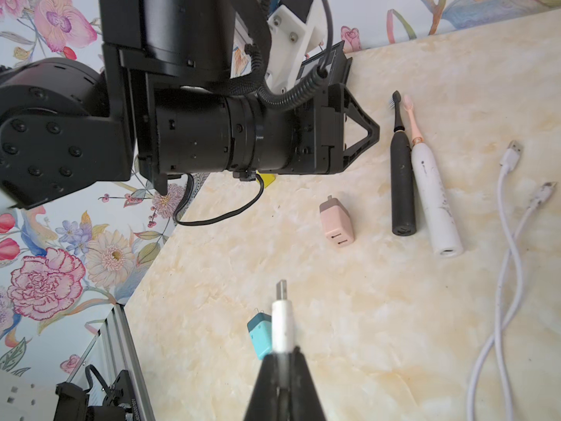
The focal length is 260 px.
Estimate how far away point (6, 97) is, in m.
0.11
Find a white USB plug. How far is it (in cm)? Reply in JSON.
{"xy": [282, 322], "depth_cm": 8.5}
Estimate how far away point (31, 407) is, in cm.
30.7
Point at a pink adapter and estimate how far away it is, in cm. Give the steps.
Location: (337, 219)
Edges: (328, 198), (344, 245)
Span in the image = √((344 - 328)² + (245 - 198)²) = 50 px
Physical span ≈ 6.0 cm
Depth = focal length · physical span / span in the image = 260 · 6.0 / 50 = 31.2 cm
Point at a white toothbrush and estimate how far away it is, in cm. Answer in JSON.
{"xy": [432, 198], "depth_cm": 27.2}
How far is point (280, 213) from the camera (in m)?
0.44
